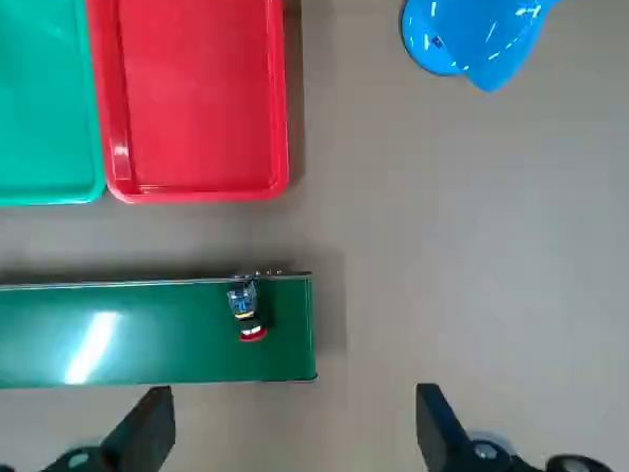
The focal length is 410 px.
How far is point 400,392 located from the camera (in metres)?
0.664

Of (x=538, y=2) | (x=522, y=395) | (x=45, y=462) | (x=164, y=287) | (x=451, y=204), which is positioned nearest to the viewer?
(x=538, y=2)

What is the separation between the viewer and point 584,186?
1.982 ft

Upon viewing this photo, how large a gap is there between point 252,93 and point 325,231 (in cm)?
22.7

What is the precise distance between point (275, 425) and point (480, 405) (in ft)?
1.116

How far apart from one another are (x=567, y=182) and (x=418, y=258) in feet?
0.815

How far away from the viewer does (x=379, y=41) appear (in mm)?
582

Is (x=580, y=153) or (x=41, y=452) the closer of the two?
(x=580, y=153)

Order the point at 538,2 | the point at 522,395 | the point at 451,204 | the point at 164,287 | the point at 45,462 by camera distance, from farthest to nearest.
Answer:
the point at 45,462
the point at 522,395
the point at 451,204
the point at 164,287
the point at 538,2

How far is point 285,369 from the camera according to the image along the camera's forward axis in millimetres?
589

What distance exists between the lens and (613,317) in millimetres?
634

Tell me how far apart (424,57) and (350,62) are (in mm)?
104

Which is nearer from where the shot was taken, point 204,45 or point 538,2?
point 538,2

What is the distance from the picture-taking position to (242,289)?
1.774 ft

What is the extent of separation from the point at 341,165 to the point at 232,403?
424mm

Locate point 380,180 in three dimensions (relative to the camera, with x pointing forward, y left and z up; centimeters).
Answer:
(61.2, -9.9, 8.3)

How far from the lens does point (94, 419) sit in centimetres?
68.6

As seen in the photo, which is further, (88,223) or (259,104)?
(88,223)

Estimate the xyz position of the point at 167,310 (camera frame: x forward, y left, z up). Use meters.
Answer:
(0.582, 0.208, -0.106)

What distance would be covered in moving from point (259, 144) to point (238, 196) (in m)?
0.084

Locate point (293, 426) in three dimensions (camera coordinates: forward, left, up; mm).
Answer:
(678, 34, -318)

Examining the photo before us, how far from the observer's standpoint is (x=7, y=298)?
23.00 inches

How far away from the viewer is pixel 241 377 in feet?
1.943
